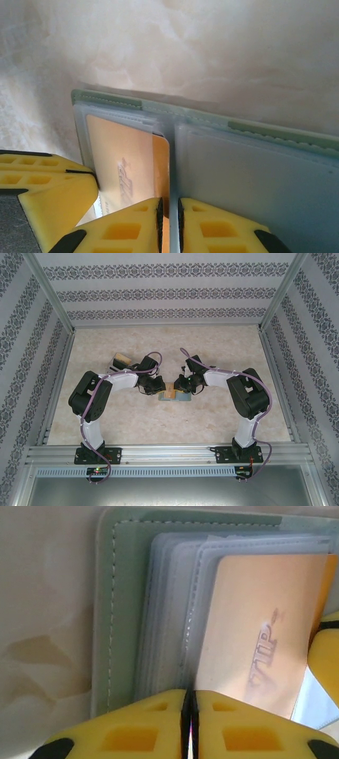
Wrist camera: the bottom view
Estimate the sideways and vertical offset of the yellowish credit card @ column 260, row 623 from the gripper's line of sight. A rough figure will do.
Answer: 22mm right, then 16mm up
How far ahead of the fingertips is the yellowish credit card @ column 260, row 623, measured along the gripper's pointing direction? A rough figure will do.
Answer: ~18mm
